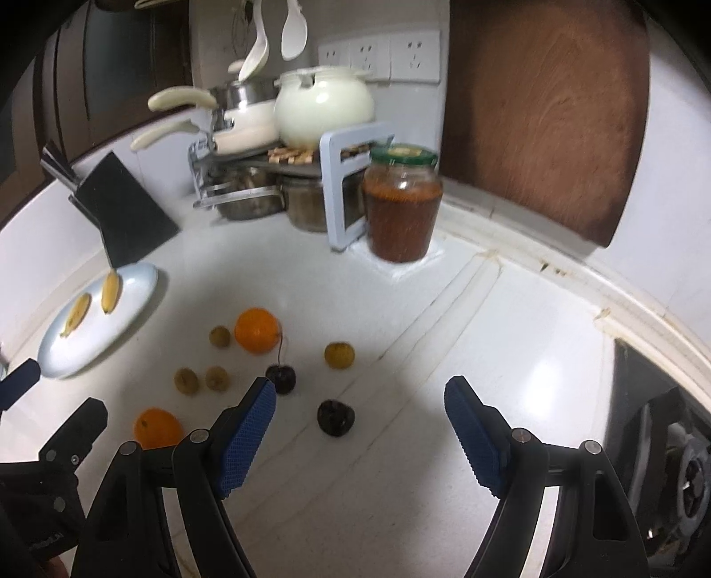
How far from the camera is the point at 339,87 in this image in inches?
11.10

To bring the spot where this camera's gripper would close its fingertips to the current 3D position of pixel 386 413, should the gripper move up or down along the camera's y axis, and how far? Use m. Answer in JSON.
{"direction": "down", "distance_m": 0.055}

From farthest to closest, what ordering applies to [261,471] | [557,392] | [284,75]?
[284,75], [557,392], [261,471]

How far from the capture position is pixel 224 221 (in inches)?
19.51

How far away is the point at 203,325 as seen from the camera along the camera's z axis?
0.963 ft

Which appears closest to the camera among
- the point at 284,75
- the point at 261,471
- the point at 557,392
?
the point at 261,471

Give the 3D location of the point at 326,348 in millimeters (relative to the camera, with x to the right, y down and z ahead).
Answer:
(-31, 40, 252)

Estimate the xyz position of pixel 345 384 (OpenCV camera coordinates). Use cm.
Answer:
(-1.3, 7.1, 24.2)

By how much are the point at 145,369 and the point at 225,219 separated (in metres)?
0.36

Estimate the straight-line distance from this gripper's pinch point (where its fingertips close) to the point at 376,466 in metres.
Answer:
0.11

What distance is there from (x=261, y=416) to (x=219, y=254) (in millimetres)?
387

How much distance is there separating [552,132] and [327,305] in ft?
1.16

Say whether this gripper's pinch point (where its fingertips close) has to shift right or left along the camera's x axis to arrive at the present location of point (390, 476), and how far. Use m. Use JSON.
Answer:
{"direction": "right", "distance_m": 0.023}

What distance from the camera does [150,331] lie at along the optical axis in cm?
28.5

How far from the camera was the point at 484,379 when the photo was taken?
0.781ft

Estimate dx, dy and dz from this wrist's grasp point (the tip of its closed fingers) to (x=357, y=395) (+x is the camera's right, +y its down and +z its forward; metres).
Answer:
(-0.003, 0.042, 0.105)

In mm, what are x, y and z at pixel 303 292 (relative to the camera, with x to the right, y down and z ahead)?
(-69, -16, 332)

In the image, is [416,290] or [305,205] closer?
[416,290]

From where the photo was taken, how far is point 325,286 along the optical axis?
1.112 feet

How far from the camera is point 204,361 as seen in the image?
0.844 feet

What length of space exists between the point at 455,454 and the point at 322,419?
0.11 meters

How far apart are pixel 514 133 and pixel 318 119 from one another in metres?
0.26

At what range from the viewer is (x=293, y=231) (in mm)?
443

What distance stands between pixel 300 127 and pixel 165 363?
0.35 meters

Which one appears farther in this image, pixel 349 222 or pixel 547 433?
pixel 349 222

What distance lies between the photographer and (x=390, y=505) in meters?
0.16

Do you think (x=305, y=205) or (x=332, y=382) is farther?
(x=305, y=205)
